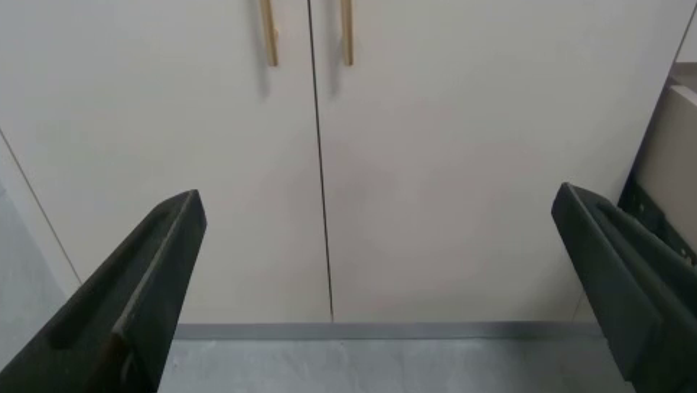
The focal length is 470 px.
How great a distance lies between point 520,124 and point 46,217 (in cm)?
65.7

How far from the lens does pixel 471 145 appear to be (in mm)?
609

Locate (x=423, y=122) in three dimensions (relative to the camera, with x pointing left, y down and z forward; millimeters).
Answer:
(-93, -91, 590)

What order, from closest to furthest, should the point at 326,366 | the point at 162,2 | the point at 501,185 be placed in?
1. the point at 162,2
2. the point at 501,185
3. the point at 326,366

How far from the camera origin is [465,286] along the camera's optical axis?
2.506ft

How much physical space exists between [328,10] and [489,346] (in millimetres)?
689

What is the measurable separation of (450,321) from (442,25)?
0.505m

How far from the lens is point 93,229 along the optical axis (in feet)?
2.219

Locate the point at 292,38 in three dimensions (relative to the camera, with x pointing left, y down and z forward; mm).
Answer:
(62, -174, 529)

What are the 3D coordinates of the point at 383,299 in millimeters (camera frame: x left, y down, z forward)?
(-59, 174, 784)

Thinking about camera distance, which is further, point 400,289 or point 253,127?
point 400,289

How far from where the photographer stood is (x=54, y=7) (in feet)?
1.657

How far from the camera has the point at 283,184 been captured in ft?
2.105

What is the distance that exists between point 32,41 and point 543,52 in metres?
0.569

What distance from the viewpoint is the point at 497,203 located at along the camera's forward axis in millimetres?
663

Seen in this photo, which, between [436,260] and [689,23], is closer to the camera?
[689,23]

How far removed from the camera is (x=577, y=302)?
2.566ft

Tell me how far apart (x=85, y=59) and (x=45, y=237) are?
0.976 feet

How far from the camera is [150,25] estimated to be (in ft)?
1.698

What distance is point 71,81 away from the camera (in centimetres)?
55.1

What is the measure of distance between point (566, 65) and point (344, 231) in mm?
358

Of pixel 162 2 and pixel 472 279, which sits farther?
pixel 472 279

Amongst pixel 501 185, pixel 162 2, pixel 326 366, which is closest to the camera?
pixel 162 2
